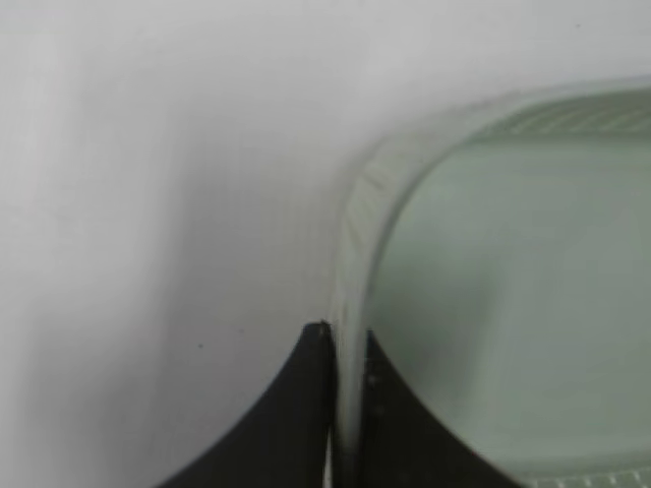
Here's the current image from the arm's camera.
**Question:** So how far away from us is pixel x=125, y=139 in this picture in millimeters? Just the number.
**Answer:** 141

**Question:** So how far away from us is pixel x=593, y=167 in this picture in millimeters? Just the number.
**Answer:** 174

**Question:** So how far away from us is pixel x=372, y=342 in this picture in millimeters? Just the number.
**Answer:** 107

**Question:** So how far away from us is pixel x=97, y=173 in this picture in millimeters? Just the number.
**Answer:** 141

**Question:** So how far away from us is pixel x=366, y=440 in this picture in millimeters? Just the number.
**Answer:** 74

